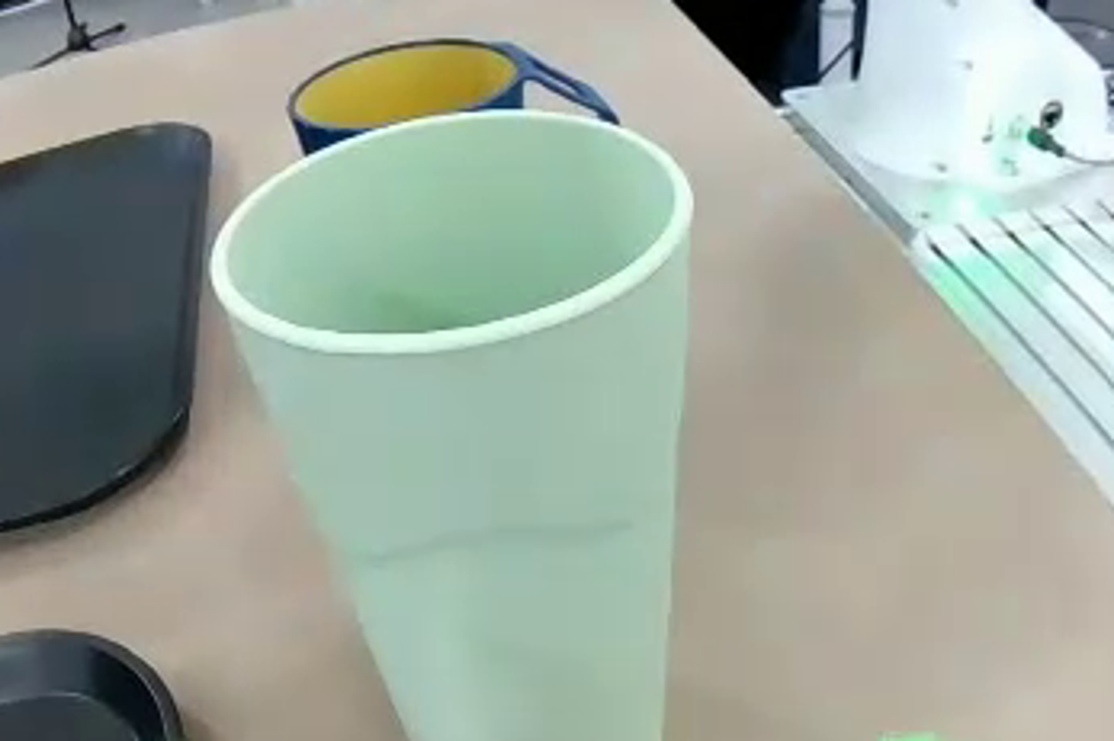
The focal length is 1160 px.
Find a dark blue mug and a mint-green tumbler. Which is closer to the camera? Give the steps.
Dark blue mug: at (418, 81), depth: about 40.2 cm
Mint-green tumbler: at (454, 293), depth: about 25.4 cm
Compare the depths: 25.4 < 40.2
Answer: mint-green tumbler
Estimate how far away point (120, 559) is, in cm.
38.1
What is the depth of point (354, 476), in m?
0.198
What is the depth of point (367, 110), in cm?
39.9
